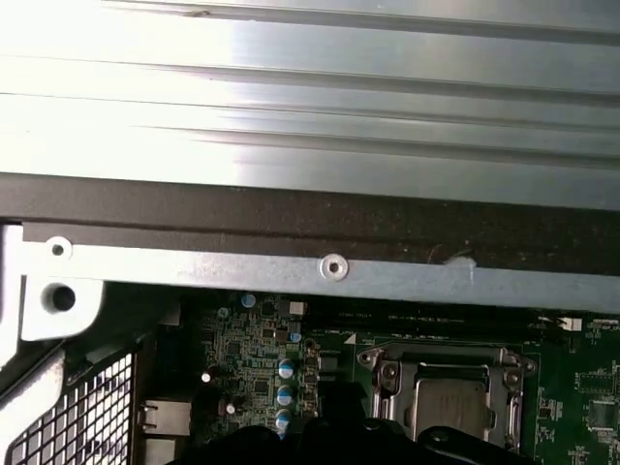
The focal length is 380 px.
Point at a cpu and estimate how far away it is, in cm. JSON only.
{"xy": [449, 407], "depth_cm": 21.0}
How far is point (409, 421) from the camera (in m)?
0.210
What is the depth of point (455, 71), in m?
0.242
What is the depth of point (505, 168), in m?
0.247
